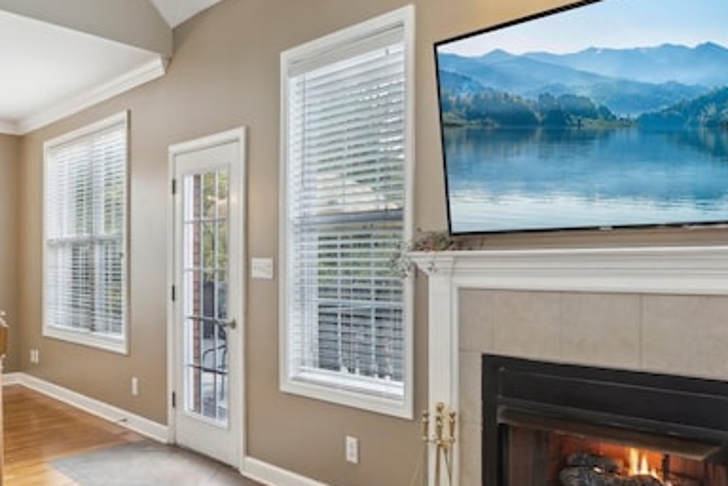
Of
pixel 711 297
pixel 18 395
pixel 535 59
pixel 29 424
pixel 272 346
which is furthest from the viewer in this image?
pixel 18 395

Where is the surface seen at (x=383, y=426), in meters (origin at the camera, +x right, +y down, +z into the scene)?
(0.11, 0.90, 2.88)

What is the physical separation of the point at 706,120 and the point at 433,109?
4.03 feet

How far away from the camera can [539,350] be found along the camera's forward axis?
2.24 metres

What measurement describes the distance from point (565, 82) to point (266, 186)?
6.62 ft

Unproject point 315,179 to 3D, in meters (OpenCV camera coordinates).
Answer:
(-0.24, -0.34, 3.36)

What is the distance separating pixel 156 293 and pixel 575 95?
3528 millimetres

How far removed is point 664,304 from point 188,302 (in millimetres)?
3328

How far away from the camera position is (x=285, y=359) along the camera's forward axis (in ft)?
11.4

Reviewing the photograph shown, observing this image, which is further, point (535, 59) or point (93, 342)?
point (93, 342)

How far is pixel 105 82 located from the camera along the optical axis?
5.31m

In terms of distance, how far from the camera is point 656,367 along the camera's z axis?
6.22 feet

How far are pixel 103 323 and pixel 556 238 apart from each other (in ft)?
14.4

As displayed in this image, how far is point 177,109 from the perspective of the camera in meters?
4.51

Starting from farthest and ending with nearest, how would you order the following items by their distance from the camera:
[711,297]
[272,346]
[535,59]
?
1. [272,346]
2. [535,59]
3. [711,297]

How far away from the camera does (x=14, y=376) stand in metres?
6.82

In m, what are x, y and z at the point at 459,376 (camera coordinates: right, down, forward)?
(0.42, 0.58, 2.51)

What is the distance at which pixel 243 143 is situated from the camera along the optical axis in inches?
151

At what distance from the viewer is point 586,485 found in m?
2.22

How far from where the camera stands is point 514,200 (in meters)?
2.31

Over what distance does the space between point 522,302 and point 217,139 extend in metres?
2.49

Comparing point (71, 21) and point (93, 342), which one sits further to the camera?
point (93, 342)

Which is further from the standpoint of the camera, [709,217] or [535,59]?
[535,59]
